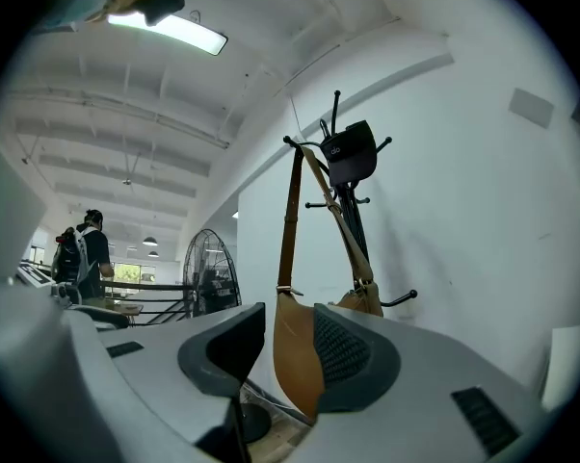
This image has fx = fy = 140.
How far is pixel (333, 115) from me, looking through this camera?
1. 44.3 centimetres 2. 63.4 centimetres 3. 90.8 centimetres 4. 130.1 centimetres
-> 1
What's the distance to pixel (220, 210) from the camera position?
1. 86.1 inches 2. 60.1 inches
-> 1
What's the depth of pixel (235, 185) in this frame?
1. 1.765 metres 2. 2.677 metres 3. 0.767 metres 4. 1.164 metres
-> 1
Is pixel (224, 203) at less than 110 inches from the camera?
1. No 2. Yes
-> 2
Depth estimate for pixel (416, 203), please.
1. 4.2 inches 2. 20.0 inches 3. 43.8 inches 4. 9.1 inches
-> 2
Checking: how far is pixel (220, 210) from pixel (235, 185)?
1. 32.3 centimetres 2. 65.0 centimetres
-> 2
